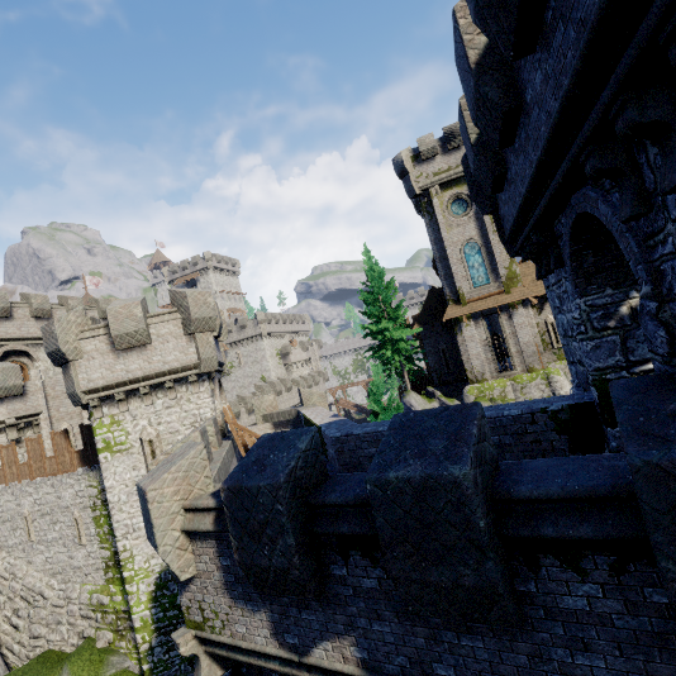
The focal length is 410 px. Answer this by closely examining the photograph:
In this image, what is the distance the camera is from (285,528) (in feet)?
19.7

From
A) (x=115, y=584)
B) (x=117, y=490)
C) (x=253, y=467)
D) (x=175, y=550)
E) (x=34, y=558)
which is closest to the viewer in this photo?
(x=253, y=467)

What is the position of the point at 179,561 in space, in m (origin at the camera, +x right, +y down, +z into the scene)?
(-3.02, 4.24, 7.81)

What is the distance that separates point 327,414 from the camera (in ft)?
51.5

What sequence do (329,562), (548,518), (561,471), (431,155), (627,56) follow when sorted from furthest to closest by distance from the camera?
1. (431,155)
2. (329,562)
3. (561,471)
4. (548,518)
5. (627,56)

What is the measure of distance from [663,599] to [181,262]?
83.7 metres

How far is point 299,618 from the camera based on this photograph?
21.8 ft

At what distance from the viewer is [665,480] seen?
138 inches

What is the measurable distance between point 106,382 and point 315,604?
14198 mm

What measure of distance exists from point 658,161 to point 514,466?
377 centimetres

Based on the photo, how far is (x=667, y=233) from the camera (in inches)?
152

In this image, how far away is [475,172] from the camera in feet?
30.0

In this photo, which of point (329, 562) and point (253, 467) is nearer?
point (329, 562)

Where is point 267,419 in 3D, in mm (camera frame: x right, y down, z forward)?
(-3905, 4517, 22640)

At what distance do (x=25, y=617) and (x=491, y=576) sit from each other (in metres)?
26.8

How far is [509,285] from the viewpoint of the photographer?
3190 centimetres

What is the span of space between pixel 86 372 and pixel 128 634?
1237 cm

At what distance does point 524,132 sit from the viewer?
591 cm

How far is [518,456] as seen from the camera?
28.0 ft

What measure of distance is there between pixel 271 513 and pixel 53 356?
15269mm

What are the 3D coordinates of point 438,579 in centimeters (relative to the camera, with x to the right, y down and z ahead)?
(116, 278, 475)

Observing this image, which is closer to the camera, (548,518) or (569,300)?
(548,518)

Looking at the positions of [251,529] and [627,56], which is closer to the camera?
[627,56]
